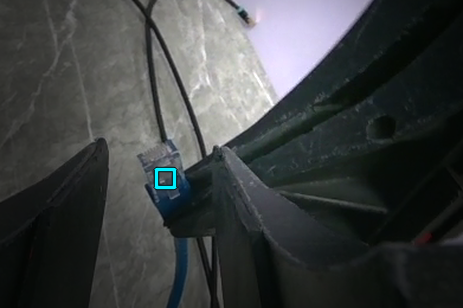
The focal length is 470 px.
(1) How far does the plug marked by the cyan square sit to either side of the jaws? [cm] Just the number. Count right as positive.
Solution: +0.2
